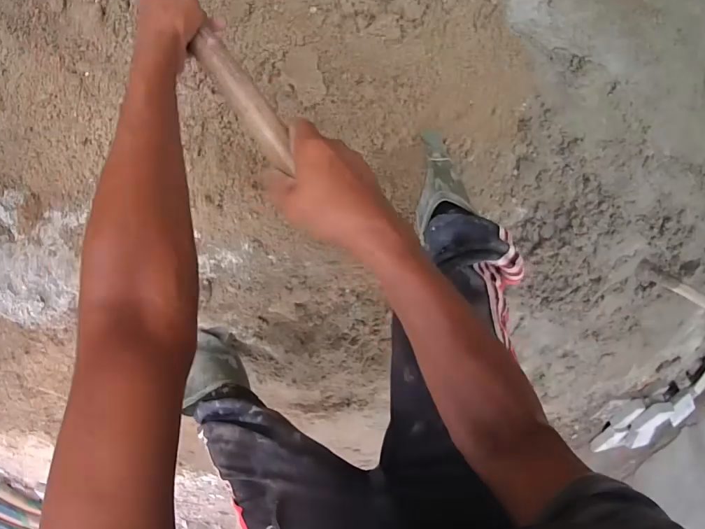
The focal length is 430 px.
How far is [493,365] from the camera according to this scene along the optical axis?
314mm

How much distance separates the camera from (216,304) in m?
0.789

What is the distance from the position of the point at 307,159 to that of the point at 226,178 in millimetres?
315

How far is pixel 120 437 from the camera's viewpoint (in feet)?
0.612

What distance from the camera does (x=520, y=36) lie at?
763mm

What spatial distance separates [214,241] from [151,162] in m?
0.472

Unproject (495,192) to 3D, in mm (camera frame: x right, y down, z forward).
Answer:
(349, -168, 997)

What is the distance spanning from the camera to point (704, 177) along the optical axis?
39.33 inches

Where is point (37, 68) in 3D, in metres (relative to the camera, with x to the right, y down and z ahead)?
(-0.567, -0.351, 0.567)

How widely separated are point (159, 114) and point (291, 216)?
0.137 metres

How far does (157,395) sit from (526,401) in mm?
268

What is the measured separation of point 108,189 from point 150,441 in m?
0.171

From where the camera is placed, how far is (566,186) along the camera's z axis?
39.01 inches

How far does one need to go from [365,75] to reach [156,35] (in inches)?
14.14

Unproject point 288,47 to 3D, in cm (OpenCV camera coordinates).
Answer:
(-8.7, -30.8, 55.5)

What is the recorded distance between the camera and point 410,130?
65.9cm

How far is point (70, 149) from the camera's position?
2.272ft

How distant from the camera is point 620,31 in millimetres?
701
